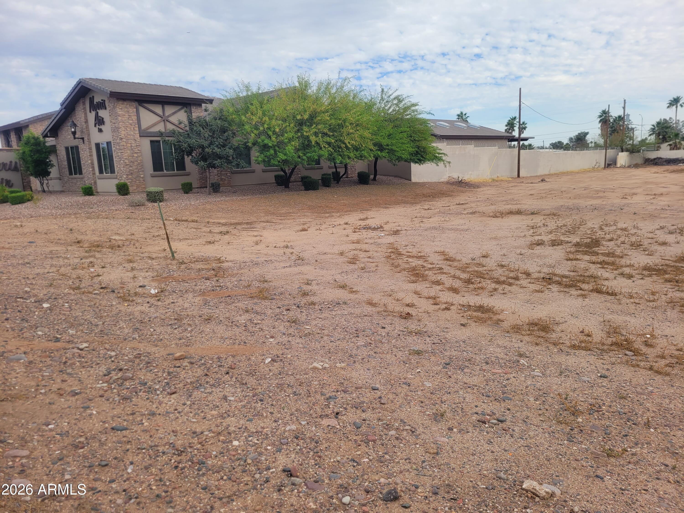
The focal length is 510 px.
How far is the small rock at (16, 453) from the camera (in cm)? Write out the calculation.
Endpoints: (4, 453), (29, 452)
Physical span ≈ 14.9 cm
Span in the image = √((29 − 4)² + (453 − 452)²) = 25 px
Distance from the camera = focal length × physical span ÷ span in the image = 510 × 14.9 ÷ 25 = 304.0 cm
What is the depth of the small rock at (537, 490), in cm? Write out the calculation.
Endpoints: (523, 482), (551, 496)
Physical span ≈ 15.0 cm
Span in the image = √((551 − 523)² + (496 − 482)²) = 31 px
Distance from the camera = focal length × physical span ÷ span in the image = 510 × 15.0 ÷ 31 = 246.8 cm
